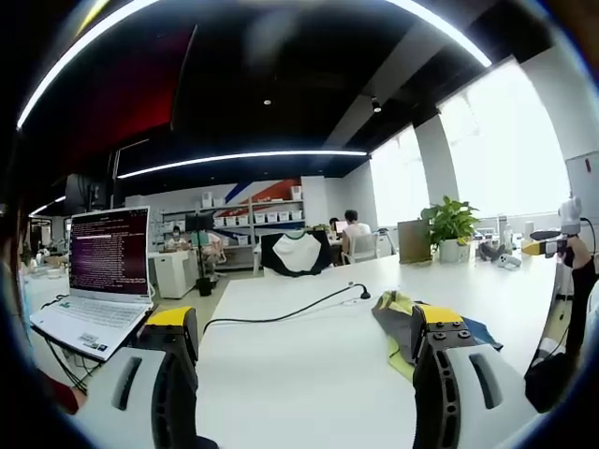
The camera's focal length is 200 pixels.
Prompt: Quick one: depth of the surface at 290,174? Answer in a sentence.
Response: The z-distance from the camera to the surface at 290,174 is 5.71 m.

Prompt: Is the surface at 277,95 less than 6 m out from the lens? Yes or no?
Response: yes

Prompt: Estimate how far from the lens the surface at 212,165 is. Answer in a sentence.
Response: Looking through the camera, the surface at 212,165 is about 4.41 m away.

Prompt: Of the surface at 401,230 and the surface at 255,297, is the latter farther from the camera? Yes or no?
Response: no

